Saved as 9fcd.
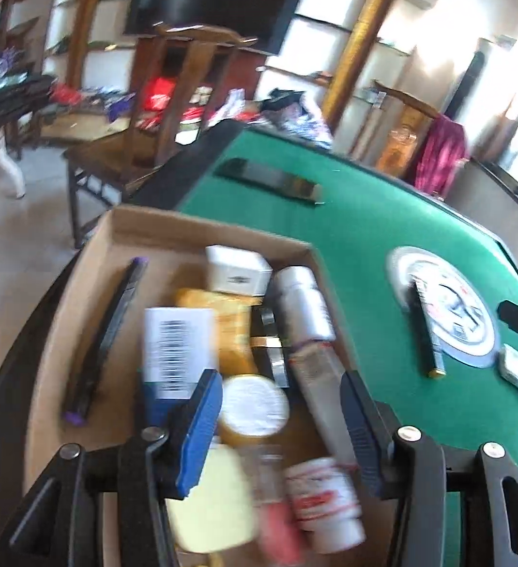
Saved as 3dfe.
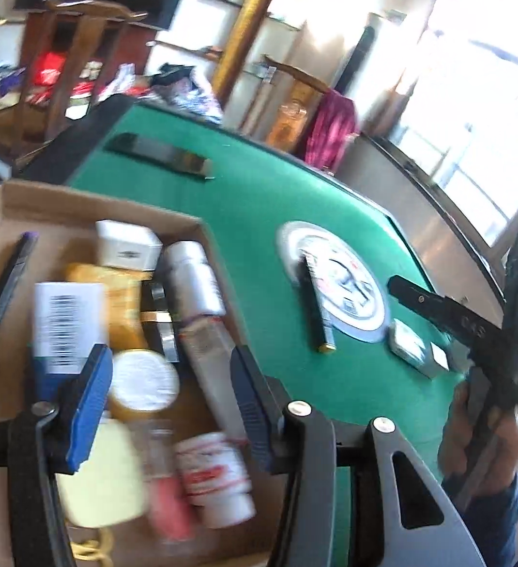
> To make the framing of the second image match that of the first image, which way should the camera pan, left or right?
left
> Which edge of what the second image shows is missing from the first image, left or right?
right
